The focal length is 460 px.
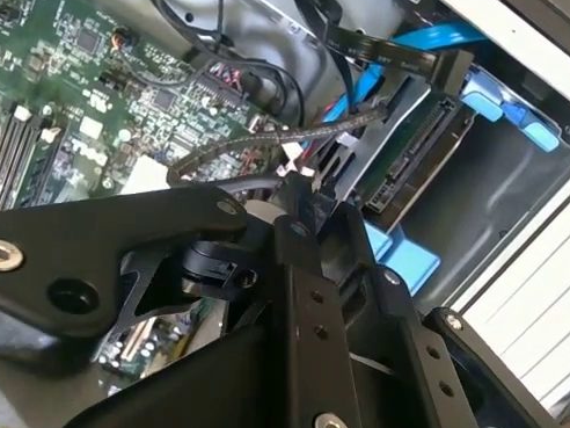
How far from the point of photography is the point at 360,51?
0.147 meters

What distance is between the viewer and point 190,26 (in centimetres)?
31.1

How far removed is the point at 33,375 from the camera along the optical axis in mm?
68

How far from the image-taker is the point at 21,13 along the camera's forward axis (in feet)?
1.002

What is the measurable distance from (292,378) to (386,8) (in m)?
0.199

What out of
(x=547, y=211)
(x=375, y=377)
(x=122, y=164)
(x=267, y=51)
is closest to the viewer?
(x=375, y=377)

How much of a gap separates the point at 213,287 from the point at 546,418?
3.10 inches

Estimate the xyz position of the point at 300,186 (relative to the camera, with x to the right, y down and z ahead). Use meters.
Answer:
(0.005, -0.009, 0.147)

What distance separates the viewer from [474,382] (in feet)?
0.341

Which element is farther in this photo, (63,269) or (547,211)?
(547,211)

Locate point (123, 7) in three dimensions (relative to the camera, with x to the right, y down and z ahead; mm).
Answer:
(-107, -137, 311)

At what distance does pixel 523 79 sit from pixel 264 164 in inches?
7.54

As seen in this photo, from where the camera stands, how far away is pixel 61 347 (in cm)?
6.7

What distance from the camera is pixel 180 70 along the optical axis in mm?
314

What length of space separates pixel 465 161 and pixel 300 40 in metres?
0.137

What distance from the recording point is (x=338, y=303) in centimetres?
9.4

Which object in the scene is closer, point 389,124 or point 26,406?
point 26,406

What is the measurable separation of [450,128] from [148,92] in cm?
21.6

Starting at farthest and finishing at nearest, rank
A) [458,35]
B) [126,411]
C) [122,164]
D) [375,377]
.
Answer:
1. [122,164]
2. [458,35]
3. [375,377]
4. [126,411]

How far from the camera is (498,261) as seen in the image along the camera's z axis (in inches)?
7.84

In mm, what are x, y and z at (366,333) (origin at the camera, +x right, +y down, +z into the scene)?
(19, 28, 108)

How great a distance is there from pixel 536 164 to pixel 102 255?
199 millimetres

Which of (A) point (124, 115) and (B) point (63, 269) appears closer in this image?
(B) point (63, 269)
